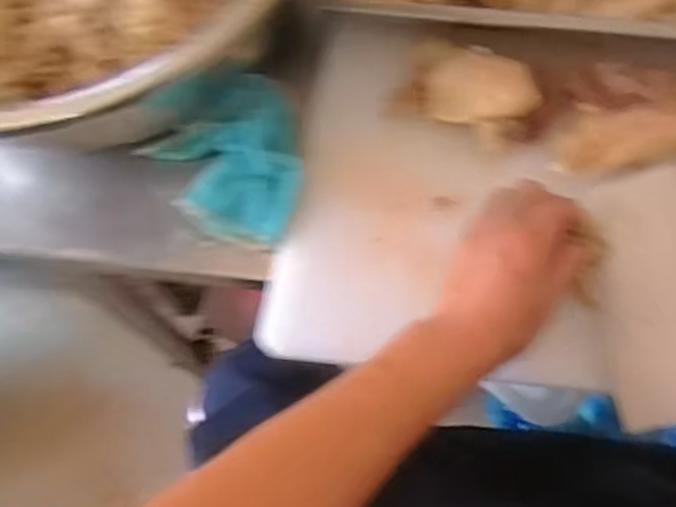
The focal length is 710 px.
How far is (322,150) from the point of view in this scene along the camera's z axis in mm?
602

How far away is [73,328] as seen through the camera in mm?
1639

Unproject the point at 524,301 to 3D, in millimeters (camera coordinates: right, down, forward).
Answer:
(122, 31, 446)

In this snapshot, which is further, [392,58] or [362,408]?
[392,58]

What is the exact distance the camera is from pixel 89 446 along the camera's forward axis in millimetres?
1637

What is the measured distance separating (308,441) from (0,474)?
138.7cm

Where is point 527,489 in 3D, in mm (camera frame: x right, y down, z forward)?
(149, 184, 530)

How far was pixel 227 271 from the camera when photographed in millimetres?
628

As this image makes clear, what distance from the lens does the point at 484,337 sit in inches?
16.81

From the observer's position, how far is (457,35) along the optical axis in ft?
1.928

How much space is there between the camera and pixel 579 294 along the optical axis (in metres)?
0.498

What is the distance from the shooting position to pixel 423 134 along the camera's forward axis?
1.911 feet

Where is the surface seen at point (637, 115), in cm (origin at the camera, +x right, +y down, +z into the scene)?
(24.2, -11.2, 53.8)

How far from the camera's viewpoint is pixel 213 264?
2.045 ft

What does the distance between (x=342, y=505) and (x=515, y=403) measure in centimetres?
52.6

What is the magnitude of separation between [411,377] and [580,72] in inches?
12.19

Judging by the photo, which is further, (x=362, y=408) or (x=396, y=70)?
(x=396, y=70)

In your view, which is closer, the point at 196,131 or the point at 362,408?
the point at 362,408

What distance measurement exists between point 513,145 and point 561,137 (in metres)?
0.040

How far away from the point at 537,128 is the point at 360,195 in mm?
154

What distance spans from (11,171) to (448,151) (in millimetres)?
399
